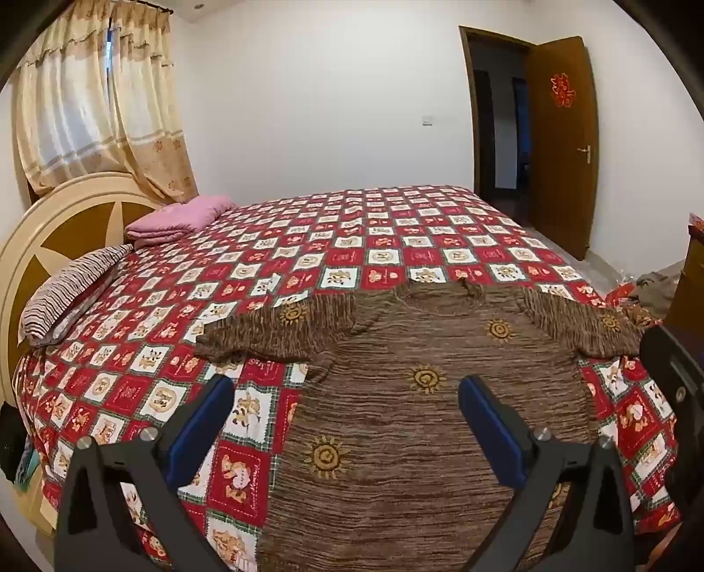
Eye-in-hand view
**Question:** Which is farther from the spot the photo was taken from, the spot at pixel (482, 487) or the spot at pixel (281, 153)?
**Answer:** Looking at the spot at pixel (482, 487) and the spot at pixel (281, 153), the one further back is the spot at pixel (281, 153).

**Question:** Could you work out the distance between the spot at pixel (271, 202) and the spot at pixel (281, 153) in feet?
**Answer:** The 3D distance between the spot at pixel (271, 202) and the spot at pixel (281, 153) comes to 2.9 feet.

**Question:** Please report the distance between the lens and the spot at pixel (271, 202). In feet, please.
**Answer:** The spot at pixel (271, 202) is at a depth of 5.0 feet.

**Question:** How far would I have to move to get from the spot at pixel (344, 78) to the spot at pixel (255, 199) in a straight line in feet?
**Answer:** Taking depth into account, the spot at pixel (344, 78) and the spot at pixel (255, 199) are 4.5 feet apart.

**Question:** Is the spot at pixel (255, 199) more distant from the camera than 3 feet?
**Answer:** Yes.

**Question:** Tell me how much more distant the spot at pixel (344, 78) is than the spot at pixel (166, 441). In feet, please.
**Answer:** Along the optical axis, the spot at pixel (344, 78) is offset behind the spot at pixel (166, 441) by 5.4 feet.

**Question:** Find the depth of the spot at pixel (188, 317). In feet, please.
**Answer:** The distance between the lens and the spot at pixel (188, 317) is 1.8 feet.

